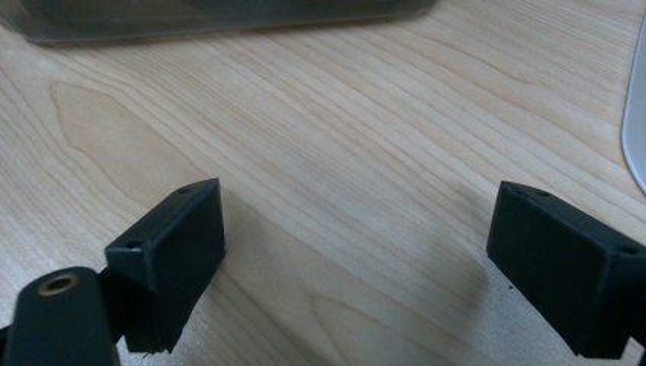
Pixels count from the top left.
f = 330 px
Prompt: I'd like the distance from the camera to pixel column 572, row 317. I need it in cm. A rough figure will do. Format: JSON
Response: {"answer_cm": 6}

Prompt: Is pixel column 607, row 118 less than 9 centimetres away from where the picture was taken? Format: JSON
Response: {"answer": false}

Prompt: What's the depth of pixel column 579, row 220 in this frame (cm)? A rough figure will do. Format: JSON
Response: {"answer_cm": 7}

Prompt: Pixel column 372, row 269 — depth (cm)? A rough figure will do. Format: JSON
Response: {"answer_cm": 10}

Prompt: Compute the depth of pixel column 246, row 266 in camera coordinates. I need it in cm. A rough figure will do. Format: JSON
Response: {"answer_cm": 10}

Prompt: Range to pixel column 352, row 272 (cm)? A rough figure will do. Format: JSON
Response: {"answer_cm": 10}

